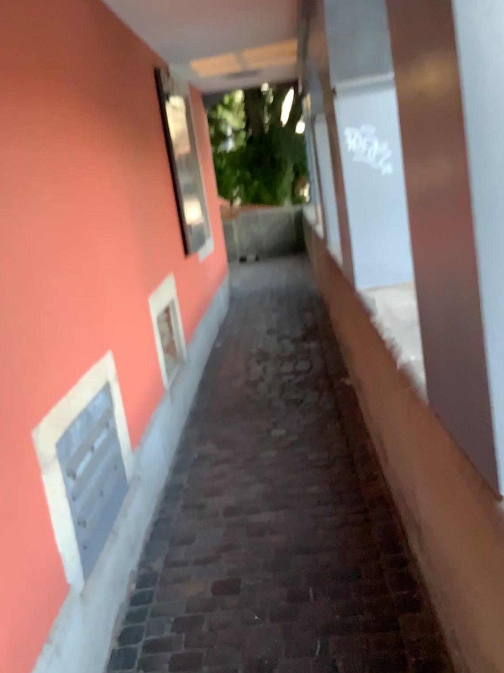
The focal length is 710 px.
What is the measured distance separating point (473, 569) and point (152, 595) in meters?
1.28

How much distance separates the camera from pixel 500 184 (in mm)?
1065

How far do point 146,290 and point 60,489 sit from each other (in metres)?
1.67

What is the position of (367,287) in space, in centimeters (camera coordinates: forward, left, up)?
(324, -53, 22)

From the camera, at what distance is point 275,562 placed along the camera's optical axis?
2442mm

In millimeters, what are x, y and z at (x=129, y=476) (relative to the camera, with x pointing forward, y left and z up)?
(2757, 475, -543)

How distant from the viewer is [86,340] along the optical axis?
7.87 ft

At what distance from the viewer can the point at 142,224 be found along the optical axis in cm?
363

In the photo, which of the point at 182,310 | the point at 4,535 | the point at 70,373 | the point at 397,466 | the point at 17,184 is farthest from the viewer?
the point at 182,310

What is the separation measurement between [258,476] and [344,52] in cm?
183

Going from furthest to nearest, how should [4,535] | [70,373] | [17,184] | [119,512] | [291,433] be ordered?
[291,433] → [119,512] → [70,373] → [17,184] → [4,535]

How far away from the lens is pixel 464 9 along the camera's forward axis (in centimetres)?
103

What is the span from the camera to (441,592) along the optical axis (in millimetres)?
1946

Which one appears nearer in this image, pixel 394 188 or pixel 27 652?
pixel 27 652

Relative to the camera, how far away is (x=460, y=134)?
112cm

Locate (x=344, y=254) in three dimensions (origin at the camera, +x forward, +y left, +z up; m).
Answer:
(3.43, -0.45, 0.39)

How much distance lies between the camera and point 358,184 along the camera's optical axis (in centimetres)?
338

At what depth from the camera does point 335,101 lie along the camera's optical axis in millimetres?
3465

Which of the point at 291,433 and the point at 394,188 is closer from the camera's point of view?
the point at 394,188

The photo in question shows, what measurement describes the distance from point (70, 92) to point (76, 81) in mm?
131

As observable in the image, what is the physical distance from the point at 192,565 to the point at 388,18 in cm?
184

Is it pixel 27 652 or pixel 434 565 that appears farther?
pixel 434 565

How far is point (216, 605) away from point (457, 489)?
1.05 metres
